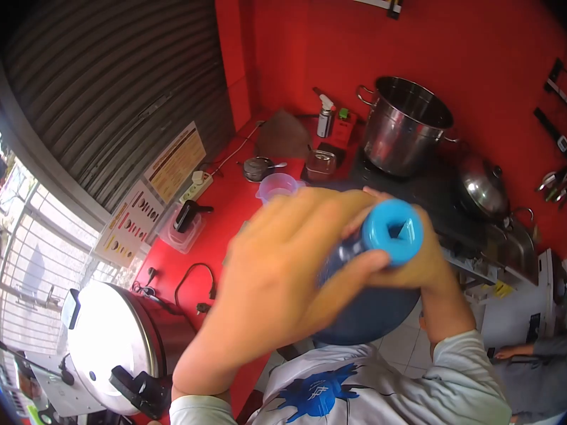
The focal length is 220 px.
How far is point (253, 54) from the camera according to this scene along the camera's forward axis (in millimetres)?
931

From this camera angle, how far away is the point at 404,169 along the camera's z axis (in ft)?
2.470

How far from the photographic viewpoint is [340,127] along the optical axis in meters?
1.000

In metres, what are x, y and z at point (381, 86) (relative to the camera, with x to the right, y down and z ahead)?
(0.333, -0.441, 0.609)

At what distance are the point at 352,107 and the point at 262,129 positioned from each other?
49.5 centimetres

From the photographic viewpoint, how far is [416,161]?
2.292 feet

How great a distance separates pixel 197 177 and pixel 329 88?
75.7cm

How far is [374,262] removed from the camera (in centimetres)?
12.8

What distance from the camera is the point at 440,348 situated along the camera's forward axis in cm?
23.4

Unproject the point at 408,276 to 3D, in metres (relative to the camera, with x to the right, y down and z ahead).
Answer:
(0.129, 0.065, 0.192)

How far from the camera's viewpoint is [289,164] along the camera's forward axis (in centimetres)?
102.0

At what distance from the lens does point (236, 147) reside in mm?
1076

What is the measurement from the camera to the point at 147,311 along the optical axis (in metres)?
0.420

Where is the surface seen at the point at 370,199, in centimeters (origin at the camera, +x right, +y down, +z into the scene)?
(6.0, -0.9, 14.1)
